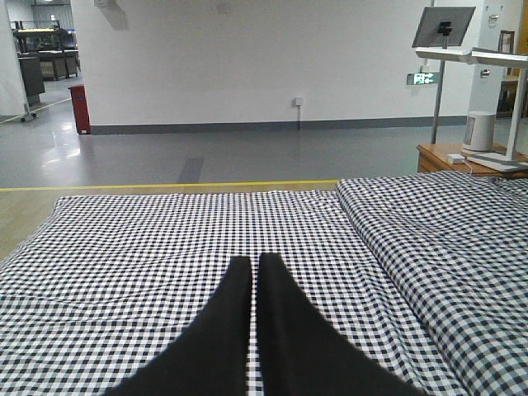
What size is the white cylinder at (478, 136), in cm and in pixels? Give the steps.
True size ≈ 17.6 cm
Edges: (477, 151), (480, 111)
Size in the image = √((480 - 477)² + (151 - 111)²) = 40 px
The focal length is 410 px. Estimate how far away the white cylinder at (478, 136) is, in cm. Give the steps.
Depth = focal length × true size / size in the image = 410 × 17.6 / 40 = 180.4 cm
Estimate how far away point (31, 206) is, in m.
2.733
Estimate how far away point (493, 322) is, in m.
0.684
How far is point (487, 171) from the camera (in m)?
1.653
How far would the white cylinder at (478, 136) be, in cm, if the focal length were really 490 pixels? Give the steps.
Depth = focal length × true size / size in the image = 490 × 17.6 / 40 = 215.6 cm
